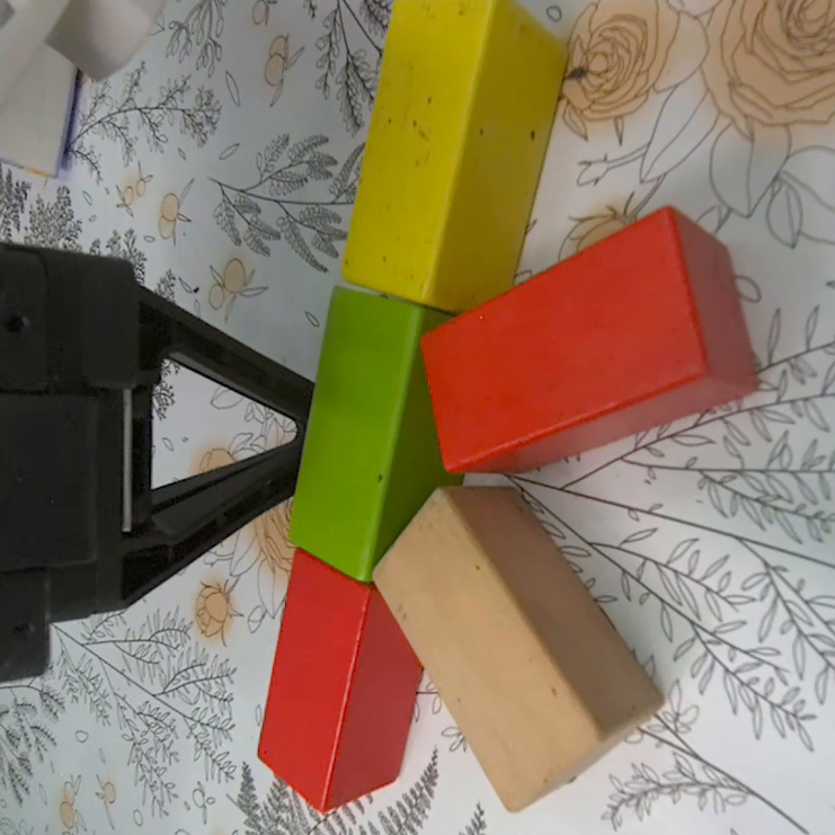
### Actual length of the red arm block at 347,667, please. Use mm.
That's around 57 millimeters.

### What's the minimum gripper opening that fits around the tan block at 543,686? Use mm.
Somewhere near 38 millimeters.

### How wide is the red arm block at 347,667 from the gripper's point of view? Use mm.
Approximately 38 millimeters.

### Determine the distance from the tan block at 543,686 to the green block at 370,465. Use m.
They're about 0.062 meters apart.

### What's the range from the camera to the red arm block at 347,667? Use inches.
Roughly 7.2 inches from the viewpoint.

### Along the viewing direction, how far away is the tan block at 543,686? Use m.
0.149 meters from the camera.

